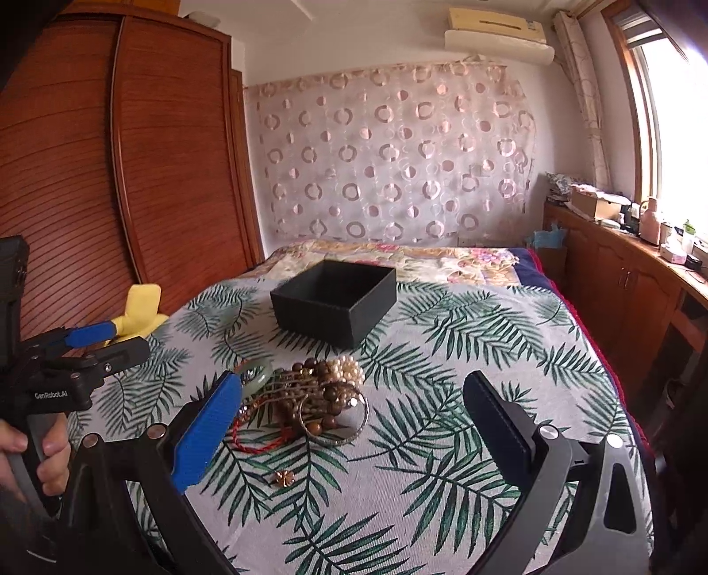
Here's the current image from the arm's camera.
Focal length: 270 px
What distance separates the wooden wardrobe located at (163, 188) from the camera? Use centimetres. 82.7
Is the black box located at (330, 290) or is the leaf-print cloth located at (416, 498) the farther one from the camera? black box
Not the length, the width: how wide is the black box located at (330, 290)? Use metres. 0.158
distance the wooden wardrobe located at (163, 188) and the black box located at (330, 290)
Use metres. 0.919
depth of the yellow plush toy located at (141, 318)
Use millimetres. 570
